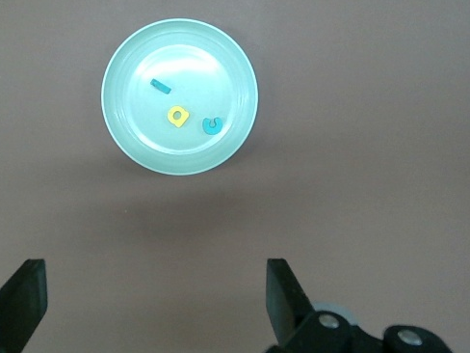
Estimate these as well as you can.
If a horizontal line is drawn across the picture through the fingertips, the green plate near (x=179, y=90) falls above it.
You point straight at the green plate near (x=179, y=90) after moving 1 cm right and 8 cm up.
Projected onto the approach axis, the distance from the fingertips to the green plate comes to 33 cm.
